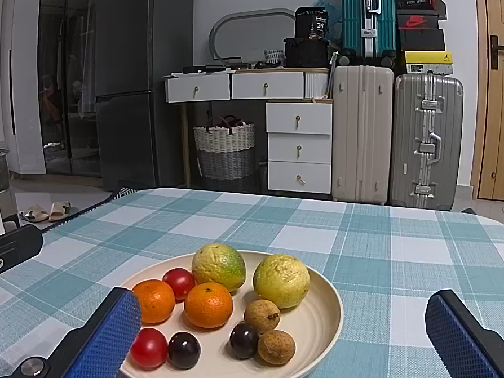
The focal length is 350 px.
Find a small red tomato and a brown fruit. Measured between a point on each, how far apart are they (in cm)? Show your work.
Small red tomato: pixel (149, 348), depth ≈ 22.9 cm
Brown fruit: pixel (274, 345), depth ≈ 24.2 cm
Gap in the image plane ≈ 9.4 cm
Depth gap = 24.2 - 22.9 = 1.3 cm
Total distance = √(gap in the image plane² + depth gap²) = √(9.4² + 1.3²) = 9.5 cm
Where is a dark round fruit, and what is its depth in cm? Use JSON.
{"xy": [184, 350], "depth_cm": 23.7}
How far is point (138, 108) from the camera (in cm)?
213.3
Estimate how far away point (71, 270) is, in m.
0.387
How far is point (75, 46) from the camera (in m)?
2.421
